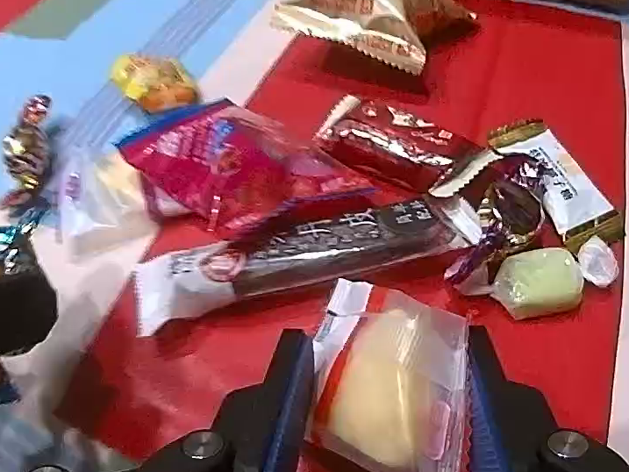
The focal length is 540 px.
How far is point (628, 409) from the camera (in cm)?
13.7
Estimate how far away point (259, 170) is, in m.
0.164
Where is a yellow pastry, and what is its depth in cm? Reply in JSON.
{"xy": [387, 382], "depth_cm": 10.8}
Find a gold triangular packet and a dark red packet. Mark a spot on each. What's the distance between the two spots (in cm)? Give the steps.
Gold triangular packet: pixel (375, 12), depth ≈ 21.1 cm
Dark red packet: pixel (397, 139), depth ≈ 18.2 cm
Gap in the image plane ≈ 5.6 cm
Depth gap = 21.1 - 18.2 = 2.9 cm
Straight-line distance = sqrt(gap in the image plane^2 + depth gap^2) = sqrt(5.6^2 + 2.9^2) = 6.3 cm
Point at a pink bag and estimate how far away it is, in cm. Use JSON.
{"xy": [221, 167], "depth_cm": 16.1}
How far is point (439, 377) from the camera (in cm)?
11.0
